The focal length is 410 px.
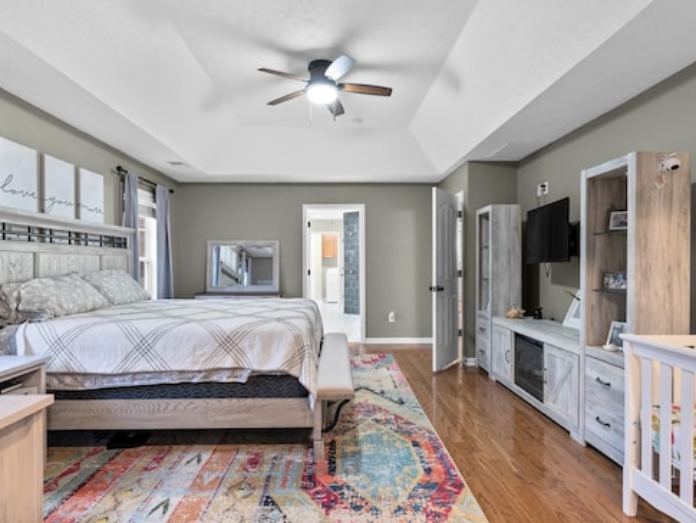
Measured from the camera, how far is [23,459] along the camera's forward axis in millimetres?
1141

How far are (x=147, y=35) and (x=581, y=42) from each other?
2754 millimetres

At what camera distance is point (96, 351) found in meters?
2.39

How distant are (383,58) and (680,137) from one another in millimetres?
2130

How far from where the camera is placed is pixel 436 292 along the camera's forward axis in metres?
4.37

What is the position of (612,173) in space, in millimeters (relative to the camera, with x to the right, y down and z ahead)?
(1570, -523, 2473)

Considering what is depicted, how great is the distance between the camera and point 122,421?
2430 millimetres

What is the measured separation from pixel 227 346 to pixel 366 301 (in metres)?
3.71

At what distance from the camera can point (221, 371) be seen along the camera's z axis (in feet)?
7.94

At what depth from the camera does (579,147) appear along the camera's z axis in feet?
11.6

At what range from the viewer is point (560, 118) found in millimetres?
3273

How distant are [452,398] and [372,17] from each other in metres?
2.99

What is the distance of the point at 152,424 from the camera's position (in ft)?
7.98

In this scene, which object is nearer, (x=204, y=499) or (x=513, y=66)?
(x=204, y=499)

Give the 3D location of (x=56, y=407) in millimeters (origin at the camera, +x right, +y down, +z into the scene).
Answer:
(-1733, 868, 2429)

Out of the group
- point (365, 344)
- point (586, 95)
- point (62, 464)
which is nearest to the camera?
point (62, 464)

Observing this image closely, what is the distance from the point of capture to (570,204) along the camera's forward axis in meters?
3.64

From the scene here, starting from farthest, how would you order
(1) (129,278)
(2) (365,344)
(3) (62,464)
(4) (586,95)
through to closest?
(2) (365,344) → (1) (129,278) → (4) (586,95) → (3) (62,464)

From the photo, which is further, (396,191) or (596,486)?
(396,191)

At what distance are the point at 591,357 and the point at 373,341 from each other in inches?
144

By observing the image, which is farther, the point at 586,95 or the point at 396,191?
the point at 396,191

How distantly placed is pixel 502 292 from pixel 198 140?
3.63 metres

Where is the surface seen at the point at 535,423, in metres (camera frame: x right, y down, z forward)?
(1.38, 1.18, 3.00)
